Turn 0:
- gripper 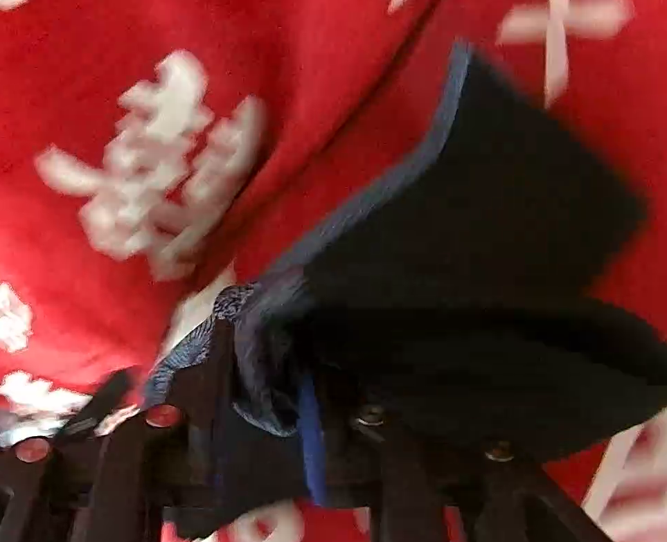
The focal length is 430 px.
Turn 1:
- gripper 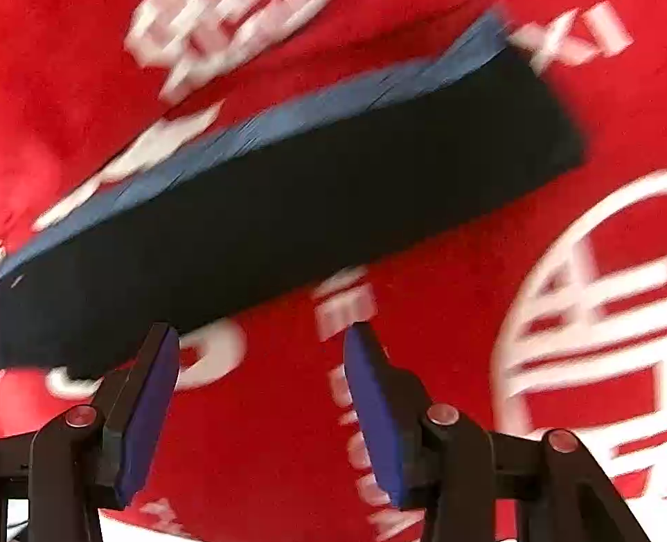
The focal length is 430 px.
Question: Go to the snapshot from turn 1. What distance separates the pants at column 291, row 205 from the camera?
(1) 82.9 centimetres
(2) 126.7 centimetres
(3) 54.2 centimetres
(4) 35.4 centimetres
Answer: 4

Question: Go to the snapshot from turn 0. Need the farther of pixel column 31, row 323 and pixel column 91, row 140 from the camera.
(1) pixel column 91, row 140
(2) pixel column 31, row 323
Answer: 2

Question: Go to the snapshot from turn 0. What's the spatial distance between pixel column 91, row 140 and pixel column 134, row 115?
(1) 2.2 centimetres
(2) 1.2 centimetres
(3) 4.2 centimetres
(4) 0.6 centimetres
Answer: 3

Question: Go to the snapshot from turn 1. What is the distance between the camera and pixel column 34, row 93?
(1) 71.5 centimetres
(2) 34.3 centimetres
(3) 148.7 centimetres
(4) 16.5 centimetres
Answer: 2

